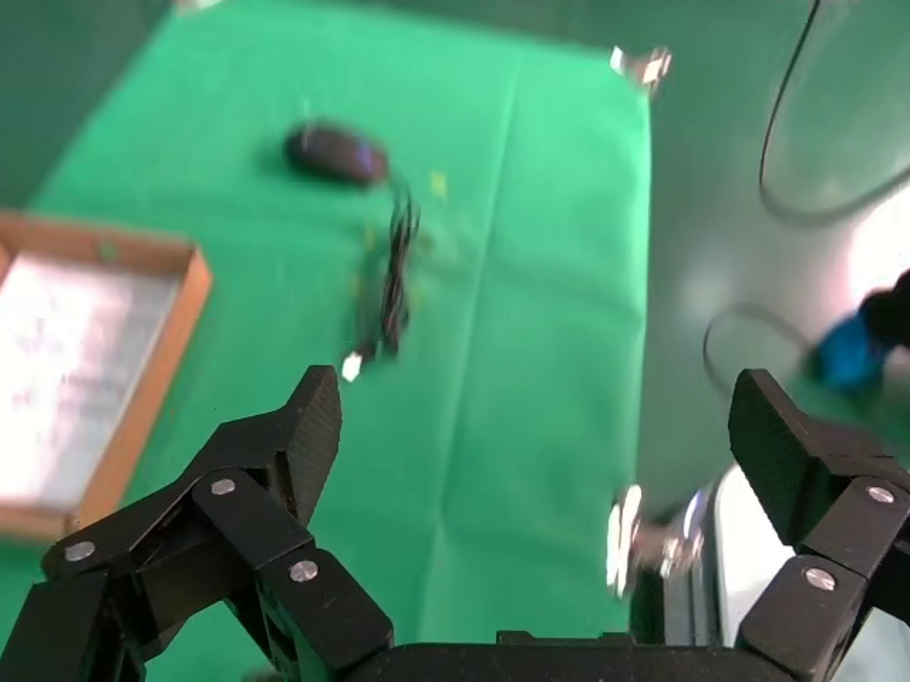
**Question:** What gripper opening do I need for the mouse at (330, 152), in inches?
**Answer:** 2.0 inches.

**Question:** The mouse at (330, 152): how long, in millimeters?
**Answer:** 101 millimeters.

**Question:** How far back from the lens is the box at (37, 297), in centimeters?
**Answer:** 50.4 centimeters.

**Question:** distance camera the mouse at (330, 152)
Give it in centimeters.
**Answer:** 58.4 centimeters.

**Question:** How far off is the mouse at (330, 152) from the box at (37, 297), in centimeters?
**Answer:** 27.4 centimeters.

